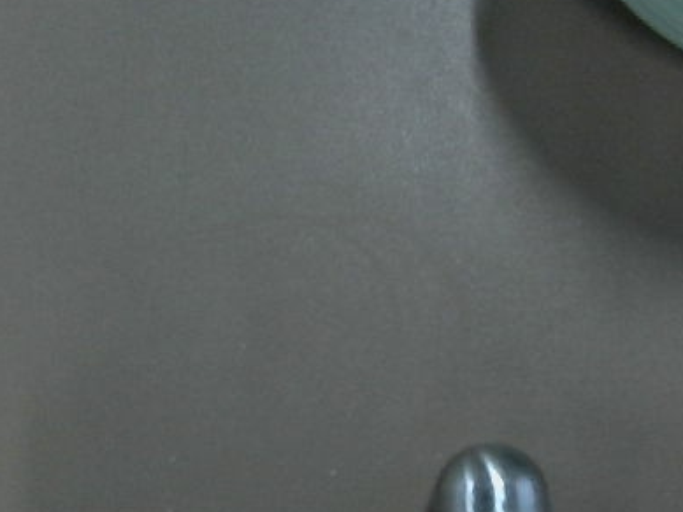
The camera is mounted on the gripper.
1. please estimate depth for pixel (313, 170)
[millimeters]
198mm
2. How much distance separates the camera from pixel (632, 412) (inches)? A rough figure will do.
7in
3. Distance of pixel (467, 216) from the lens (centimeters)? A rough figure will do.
19cm
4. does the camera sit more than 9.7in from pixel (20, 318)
Nope
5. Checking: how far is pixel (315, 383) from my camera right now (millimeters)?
187mm
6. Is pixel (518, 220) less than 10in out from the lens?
Yep
